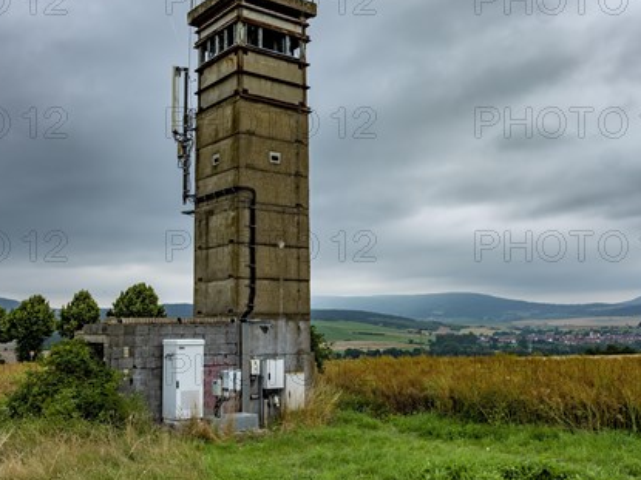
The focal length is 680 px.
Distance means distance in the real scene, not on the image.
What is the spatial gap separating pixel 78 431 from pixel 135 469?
163 inches

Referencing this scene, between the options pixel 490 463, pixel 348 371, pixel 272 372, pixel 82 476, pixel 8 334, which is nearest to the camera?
pixel 82 476

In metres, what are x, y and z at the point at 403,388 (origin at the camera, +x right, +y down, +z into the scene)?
(2.67, 4.73, 22.21)

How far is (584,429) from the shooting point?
54.3ft

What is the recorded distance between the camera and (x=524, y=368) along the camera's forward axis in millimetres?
21975

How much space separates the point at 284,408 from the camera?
65.8 ft

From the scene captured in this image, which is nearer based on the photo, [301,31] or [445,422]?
[445,422]

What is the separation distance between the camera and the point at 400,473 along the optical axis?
38.5 feet

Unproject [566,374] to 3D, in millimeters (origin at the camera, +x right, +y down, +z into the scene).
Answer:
(7058, 3845, 19933)

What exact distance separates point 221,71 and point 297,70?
2.51 meters

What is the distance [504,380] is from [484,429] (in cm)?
209

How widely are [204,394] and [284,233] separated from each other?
554 cm

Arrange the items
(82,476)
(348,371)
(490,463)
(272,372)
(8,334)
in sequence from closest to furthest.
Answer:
1. (82,476)
2. (490,463)
3. (272,372)
4. (348,371)
5. (8,334)

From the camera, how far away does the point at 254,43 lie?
71.5 ft

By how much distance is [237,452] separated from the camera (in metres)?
15.0

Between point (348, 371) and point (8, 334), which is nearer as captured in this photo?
point (348, 371)

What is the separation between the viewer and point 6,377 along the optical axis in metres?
25.1

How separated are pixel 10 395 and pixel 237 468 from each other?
6.74 metres

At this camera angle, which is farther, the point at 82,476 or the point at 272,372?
the point at 272,372

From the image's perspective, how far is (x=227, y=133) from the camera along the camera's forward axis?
2112cm

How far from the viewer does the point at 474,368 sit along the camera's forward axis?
2293 centimetres

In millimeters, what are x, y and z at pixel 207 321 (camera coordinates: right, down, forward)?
(-3103, 2234, 18911)

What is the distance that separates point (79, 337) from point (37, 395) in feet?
6.61
